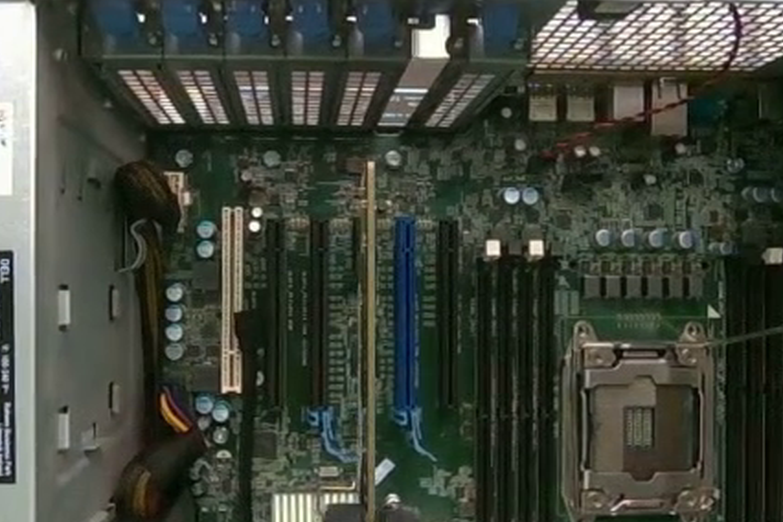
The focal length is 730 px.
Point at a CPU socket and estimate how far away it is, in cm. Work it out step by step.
Position in the image: (636, 399)
Edges: (637, 341), (639, 514)
Apparent size = √((639 − 637)² + (514 − 341)²) = 173 px
Physical size ≈ 8.3 cm
Depth = focal length × physical size ÷ apparent size = 730 × 8.3 ÷ 173 = 35.0 cm
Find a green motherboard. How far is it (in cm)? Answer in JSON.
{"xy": [546, 239], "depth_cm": 35.2}
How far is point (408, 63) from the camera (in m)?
0.246
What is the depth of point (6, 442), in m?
0.198
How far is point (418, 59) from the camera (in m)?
0.244
